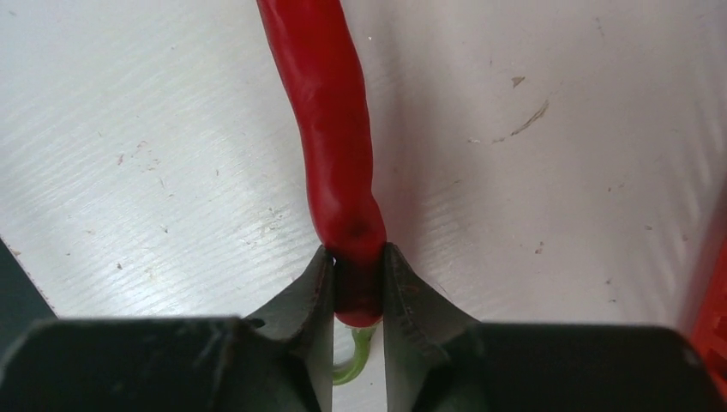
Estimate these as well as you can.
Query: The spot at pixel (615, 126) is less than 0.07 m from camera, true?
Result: Nope.
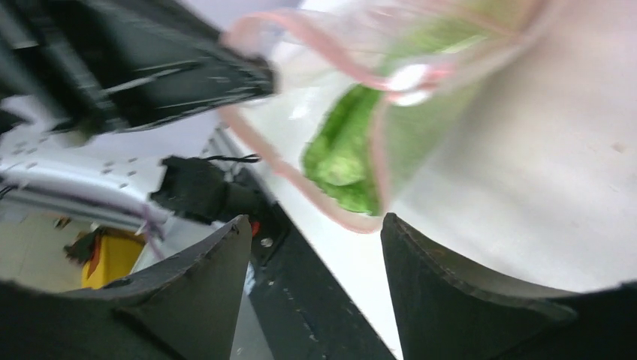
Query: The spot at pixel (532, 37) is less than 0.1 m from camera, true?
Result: Nope.
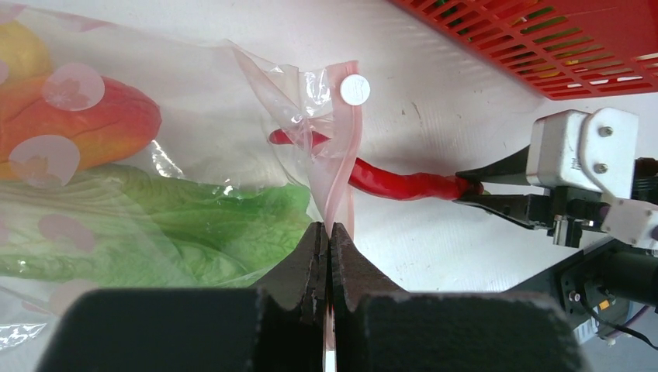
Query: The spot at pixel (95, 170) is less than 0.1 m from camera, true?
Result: Nope.
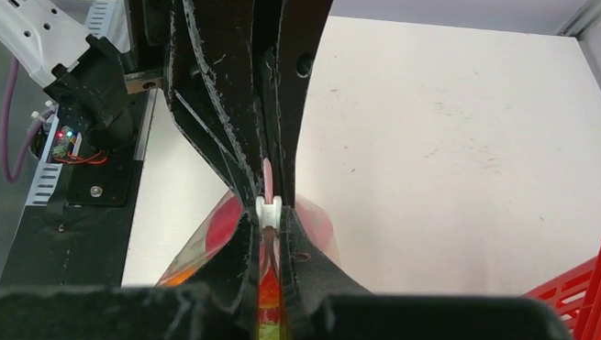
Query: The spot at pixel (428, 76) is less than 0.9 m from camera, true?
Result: Yep.
